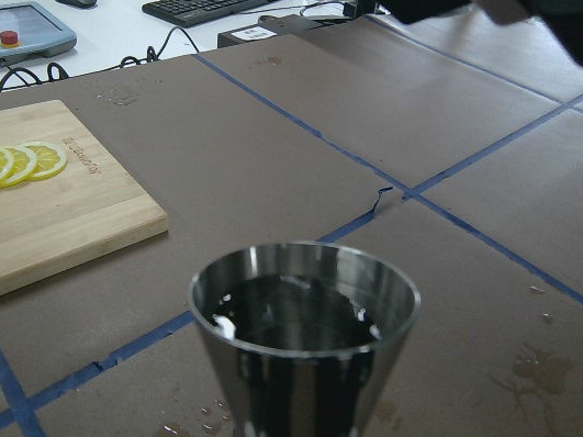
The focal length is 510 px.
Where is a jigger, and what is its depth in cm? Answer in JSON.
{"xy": [304, 322], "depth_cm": 13.2}
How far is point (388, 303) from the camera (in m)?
0.121
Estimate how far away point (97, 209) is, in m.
0.425
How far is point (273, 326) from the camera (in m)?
0.131
